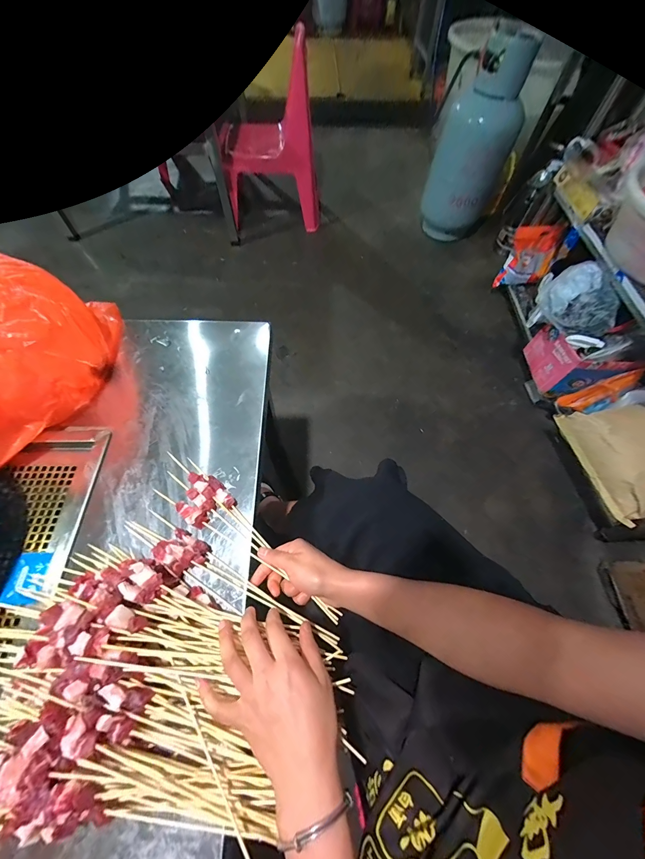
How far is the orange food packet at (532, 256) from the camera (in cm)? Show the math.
Endpoints: (492, 287), (563, 227)
Physical size ≈ 37.6 cm
Size in pixels = sqrt((563 - 492)^2 + (287 - 227)^2) = 93 px
Focal length ≈ 300 px
Depth = focal length * physical size / size in pixels = 300 * 37.6 / 93 = 121.3 cm
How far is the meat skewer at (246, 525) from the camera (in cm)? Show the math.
Endpoints: (171, 474), (339, 620)
Physical size ≈ 29.8 cm
Size in pixels = sqrt((339 - 171)^2 + (620 - 474)^2) = 223 px
Depth = focal length * physical size / size in pixels = 300 * 29.8 / 223 = 40.1 cm
